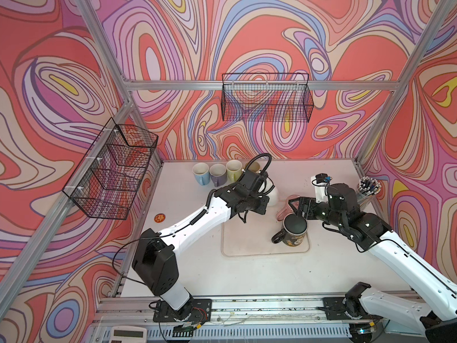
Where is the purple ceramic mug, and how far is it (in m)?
(218, 175), 1.060 m
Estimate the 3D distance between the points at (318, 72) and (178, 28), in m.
0.586
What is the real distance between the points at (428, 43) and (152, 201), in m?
1.337
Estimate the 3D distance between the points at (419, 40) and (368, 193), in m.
0.607
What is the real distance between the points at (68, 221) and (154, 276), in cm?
43.8
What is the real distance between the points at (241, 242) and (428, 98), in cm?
91.9
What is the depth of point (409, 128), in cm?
86.7
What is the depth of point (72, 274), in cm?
66.0
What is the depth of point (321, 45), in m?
0.826
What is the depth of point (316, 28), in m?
0.783
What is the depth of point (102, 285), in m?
0.787
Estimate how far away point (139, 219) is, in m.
1.039
